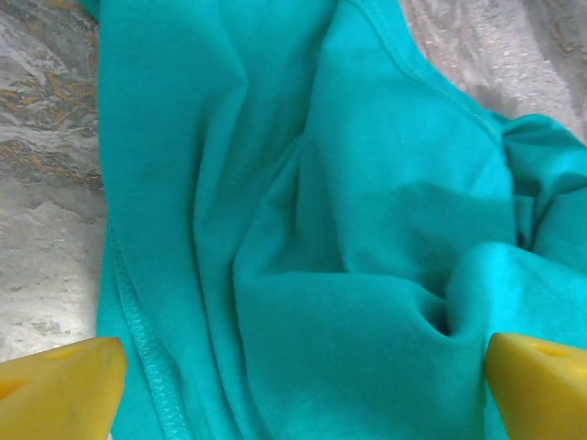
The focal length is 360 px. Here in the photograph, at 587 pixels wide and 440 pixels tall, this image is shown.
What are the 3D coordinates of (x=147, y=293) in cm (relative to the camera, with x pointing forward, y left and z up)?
(11.7, 4.9, -2.4)

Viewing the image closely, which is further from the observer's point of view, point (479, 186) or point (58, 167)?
point (479, 186)

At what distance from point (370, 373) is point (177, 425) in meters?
0.07

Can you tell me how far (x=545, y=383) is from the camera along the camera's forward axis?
7.2cm

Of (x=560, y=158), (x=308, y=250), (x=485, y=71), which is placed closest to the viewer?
(x=308, y=250)

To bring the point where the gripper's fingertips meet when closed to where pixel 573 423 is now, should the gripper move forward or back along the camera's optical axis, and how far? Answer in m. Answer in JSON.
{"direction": "back", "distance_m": 0.028}

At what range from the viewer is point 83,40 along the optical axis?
116 mm

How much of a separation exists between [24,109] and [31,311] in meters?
0.06

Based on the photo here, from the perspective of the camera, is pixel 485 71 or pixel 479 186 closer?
pixel 479 186

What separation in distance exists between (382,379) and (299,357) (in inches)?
0.99

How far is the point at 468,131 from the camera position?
0.450 feet

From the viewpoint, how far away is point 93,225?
122 mm

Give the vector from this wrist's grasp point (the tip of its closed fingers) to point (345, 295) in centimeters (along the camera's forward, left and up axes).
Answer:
(1.2, -1.3, 1.3)

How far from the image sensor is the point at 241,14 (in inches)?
5.20

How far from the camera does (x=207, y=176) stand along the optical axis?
120 mm

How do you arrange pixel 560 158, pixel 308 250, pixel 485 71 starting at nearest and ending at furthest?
pixel 308 250, pixel 560 158, pixel 485 71

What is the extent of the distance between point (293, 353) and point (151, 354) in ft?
0.16

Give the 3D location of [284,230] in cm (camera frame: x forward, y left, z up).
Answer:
(12.8, 0.5, -0.4)

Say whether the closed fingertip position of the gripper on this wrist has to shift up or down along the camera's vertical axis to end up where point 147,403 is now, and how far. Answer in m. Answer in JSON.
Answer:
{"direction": "down", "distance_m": 0.027}

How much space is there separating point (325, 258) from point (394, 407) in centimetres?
4.9

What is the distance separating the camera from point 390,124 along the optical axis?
128mm

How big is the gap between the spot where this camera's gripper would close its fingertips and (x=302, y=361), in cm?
1.8

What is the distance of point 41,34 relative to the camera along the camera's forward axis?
0.11 m

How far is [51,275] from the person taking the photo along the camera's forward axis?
117mm

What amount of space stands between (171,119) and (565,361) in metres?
0.12

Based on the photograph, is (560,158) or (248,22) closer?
(248,22)

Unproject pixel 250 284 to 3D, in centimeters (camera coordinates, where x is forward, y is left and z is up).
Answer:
(11.6, 1.5, -2.1)
